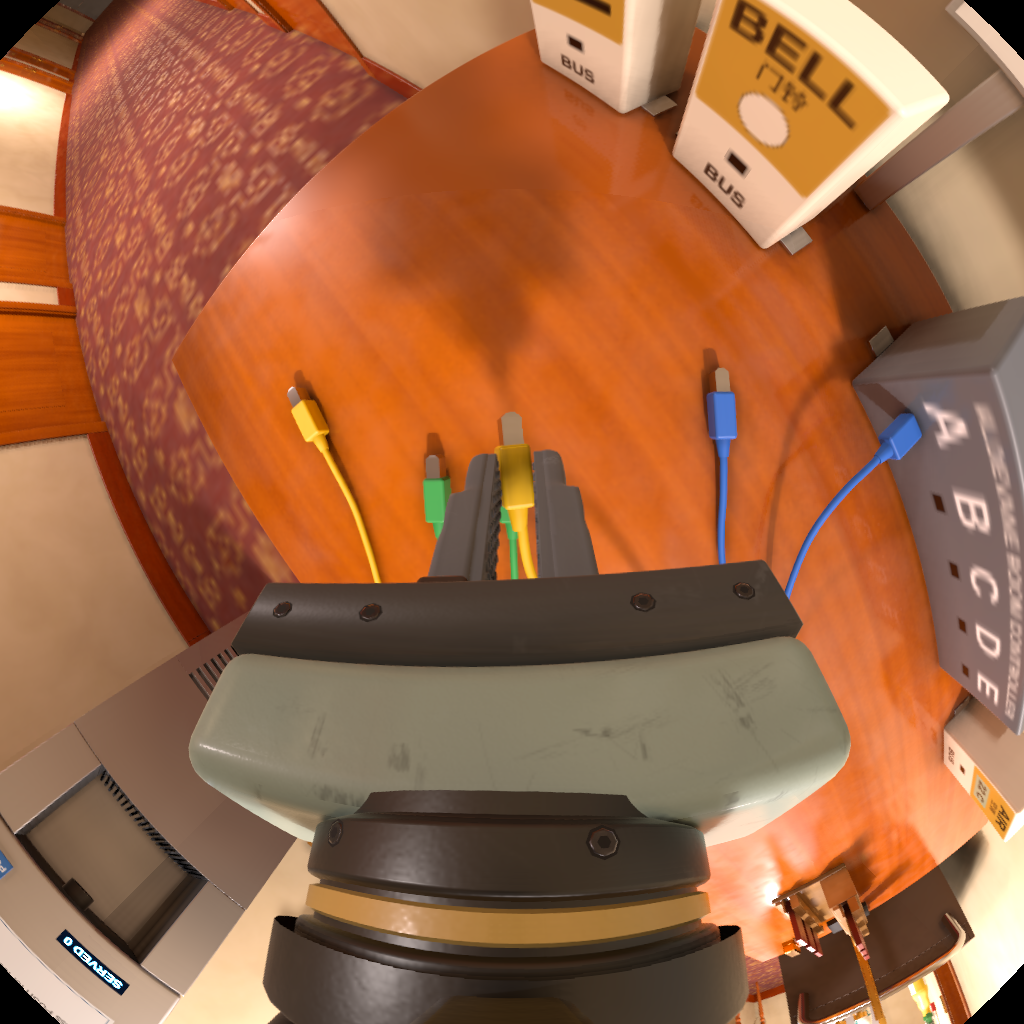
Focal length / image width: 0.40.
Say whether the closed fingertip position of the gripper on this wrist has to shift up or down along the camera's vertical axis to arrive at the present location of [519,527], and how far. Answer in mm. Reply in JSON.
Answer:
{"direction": "down", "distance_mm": 22}

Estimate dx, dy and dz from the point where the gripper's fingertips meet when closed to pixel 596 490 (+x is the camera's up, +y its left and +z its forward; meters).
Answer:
(-0.003, -0.046, 0.068)

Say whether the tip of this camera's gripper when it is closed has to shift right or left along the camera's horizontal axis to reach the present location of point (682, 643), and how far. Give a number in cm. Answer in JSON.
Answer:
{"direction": "right", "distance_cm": 2.6}

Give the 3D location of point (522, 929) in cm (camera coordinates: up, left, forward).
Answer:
(-3.9, -0.1, 2.4)

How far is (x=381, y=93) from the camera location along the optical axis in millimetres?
843

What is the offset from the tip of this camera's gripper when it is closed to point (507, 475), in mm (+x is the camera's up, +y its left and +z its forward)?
(-1, 4, -1)

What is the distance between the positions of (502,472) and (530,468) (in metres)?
0.011

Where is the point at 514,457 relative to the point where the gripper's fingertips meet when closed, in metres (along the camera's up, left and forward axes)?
(0.006, 0.001, -0.001)

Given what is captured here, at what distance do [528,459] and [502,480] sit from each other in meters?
0.013

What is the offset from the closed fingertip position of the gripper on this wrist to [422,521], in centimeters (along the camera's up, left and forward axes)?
(-2.1, 5.8, 8.9)

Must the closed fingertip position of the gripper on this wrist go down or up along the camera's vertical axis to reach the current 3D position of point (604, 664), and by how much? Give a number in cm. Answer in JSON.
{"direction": "down", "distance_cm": 3.9}

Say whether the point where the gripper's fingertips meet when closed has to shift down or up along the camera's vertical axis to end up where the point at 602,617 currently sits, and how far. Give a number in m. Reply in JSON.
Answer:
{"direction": "down", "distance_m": 0.033}

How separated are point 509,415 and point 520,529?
4.7cm

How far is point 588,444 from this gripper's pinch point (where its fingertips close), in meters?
0.079

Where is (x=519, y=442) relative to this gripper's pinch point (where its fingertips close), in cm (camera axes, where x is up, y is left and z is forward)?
(1.3, -0.1, 0.0)

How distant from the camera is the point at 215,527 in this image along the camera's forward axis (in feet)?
4.151

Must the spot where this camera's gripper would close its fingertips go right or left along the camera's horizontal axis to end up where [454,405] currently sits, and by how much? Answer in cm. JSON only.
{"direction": "left", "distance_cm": 3.6}

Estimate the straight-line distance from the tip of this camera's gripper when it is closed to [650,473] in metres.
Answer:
0.098

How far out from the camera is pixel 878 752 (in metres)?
0.231

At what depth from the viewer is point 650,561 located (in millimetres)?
234
